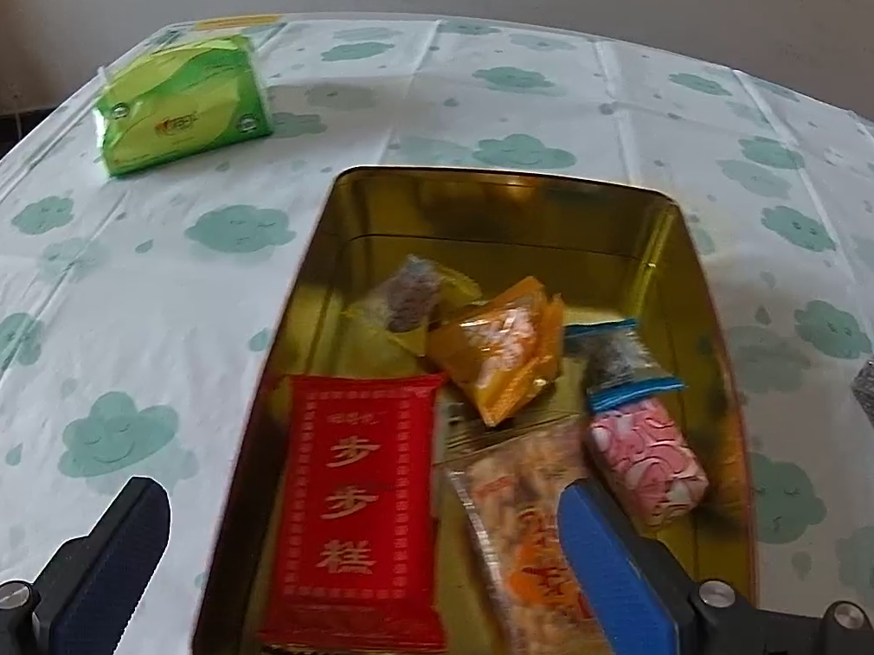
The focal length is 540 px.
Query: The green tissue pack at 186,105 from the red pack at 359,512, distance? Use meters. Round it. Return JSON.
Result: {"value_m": 0.31}
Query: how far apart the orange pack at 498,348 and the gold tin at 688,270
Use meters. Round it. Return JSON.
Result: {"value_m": 0.10}
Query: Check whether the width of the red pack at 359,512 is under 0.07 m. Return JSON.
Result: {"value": true}
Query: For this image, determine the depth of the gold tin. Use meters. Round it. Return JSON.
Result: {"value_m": 0.21}
